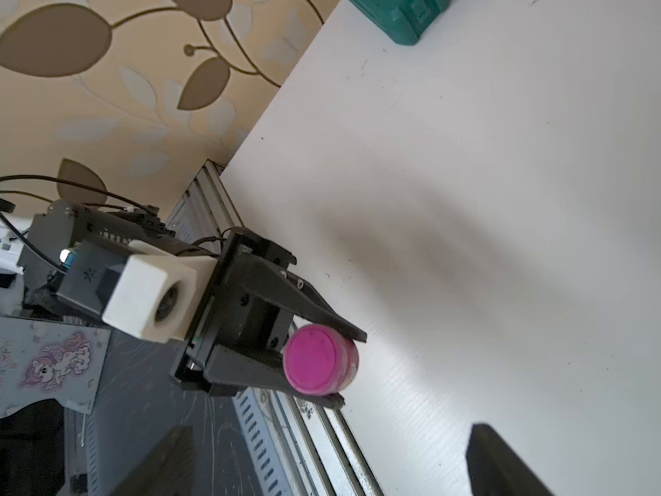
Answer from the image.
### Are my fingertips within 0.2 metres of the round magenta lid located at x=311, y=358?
yep

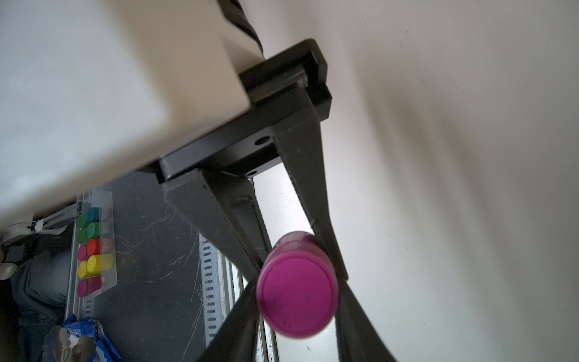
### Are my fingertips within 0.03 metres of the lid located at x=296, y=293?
yep

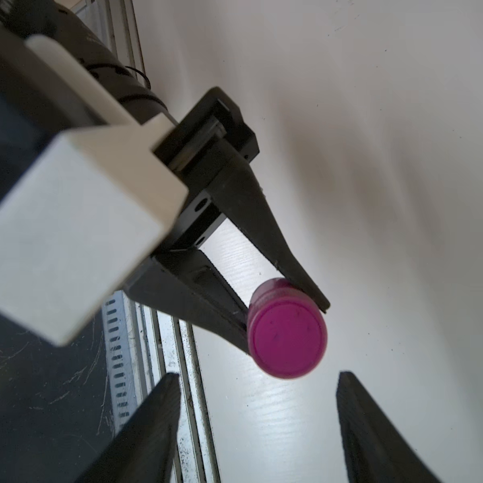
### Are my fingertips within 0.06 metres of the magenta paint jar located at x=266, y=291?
yep

